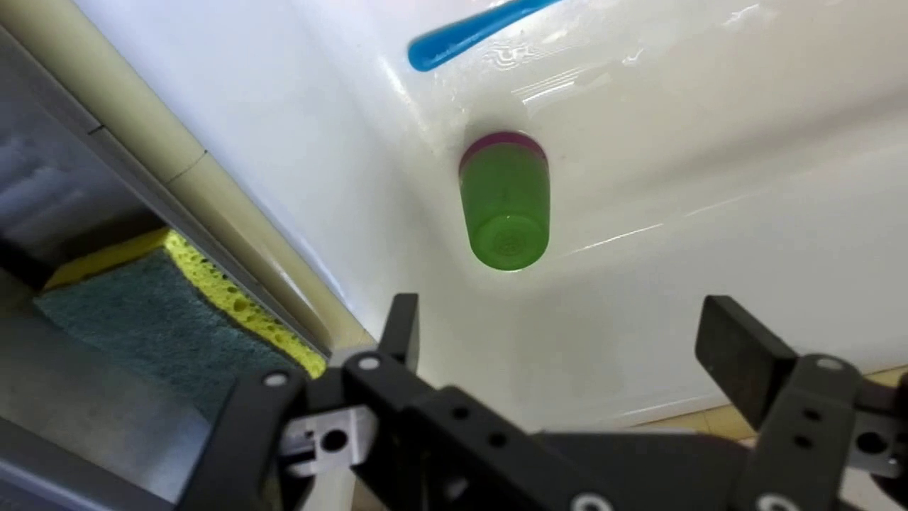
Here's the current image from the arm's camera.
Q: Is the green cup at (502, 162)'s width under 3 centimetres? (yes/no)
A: No
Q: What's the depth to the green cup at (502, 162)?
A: That's 391 millimetres.
